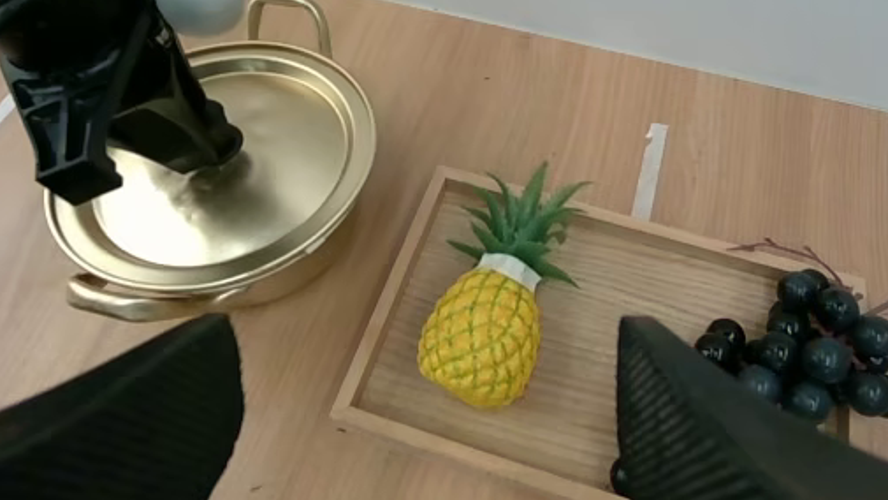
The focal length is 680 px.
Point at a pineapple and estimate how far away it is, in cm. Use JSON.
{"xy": [479, 344], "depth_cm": 32.0}
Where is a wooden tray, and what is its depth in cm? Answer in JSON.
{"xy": [549, 442], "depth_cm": 34.9}
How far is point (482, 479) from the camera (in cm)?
34.4
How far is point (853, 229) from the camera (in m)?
0.424
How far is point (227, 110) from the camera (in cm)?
38.4
